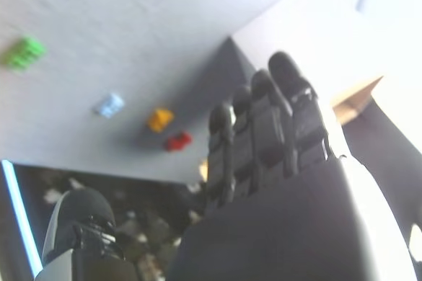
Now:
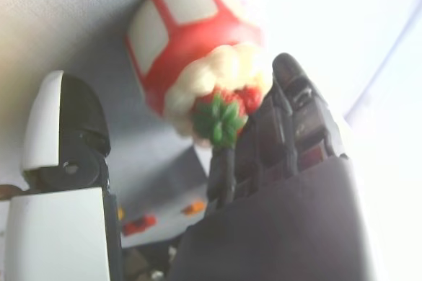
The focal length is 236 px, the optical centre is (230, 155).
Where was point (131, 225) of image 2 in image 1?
[173, 139]
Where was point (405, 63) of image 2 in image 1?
out of view
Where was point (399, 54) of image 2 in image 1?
out of view
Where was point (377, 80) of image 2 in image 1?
out of view
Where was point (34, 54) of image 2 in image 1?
out of view
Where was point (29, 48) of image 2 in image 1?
out of view
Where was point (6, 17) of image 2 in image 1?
out of view
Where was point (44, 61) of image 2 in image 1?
out of view
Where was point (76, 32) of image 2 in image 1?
out of view
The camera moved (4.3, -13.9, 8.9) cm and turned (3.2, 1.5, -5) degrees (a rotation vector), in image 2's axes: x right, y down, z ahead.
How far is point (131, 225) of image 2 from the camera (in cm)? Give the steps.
Same point in image 1: (173, 139)
Lens distortion: small
With the camera's turn undone = (173, 139) rotated by (-3.2, -1.5, 5) degrees = (168, 147)
Shift in y = 147 - 225 = -78 px
Pixels from centre = 147 - 155 = -8 px
Depth = (focal length · move down - pixels from centre · move ahead) / shift = (236 · (-13.9) - (-8) · 8.9) / (-78) = (-3280.4 - (-71.2)) / (-78) = -3209.2 / (-78) = 41.1 cm
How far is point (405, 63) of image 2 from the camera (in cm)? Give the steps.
Same point in image 1: out of view, so can't triangulate
Depth by eye ≈ 28.9 cm
